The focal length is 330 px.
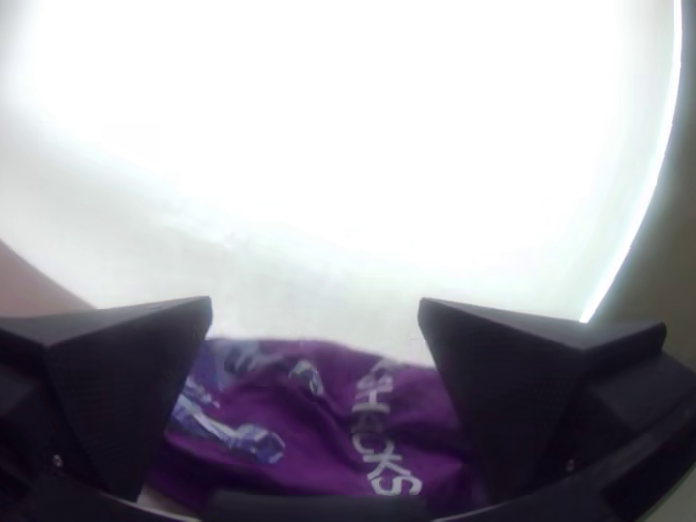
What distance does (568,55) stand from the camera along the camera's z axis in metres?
0.342

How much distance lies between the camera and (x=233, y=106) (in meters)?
0.365

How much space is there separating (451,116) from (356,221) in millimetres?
187

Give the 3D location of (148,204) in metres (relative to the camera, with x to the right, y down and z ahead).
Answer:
(-0.283, -0.075, 0.407)

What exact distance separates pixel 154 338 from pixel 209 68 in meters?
0.400

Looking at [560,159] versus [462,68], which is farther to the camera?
[560,159]

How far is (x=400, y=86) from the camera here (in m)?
0.365

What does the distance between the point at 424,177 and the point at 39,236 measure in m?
0.592

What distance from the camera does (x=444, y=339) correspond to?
0.093m

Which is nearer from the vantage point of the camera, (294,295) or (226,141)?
(226,141)

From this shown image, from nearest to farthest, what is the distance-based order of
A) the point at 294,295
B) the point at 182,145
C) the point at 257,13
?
1. the point at 257,13
2. the point at 182,145
3. the point at 294,295

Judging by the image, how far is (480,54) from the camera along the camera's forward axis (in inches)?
13.69

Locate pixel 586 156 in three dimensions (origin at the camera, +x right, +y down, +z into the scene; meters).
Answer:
(0.378, -0.147, 0.402)

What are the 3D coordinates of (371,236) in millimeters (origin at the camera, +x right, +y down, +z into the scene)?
(31, -32, 440)

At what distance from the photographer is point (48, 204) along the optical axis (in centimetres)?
39.0

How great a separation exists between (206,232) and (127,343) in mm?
402

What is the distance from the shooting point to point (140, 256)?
436mm

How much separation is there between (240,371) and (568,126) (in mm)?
516

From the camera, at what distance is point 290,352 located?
0.237 m

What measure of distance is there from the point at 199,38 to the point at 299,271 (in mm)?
348

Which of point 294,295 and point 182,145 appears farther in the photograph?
point 294,295

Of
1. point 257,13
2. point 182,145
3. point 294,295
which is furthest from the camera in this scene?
point 294,295

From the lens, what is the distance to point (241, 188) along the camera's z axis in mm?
407
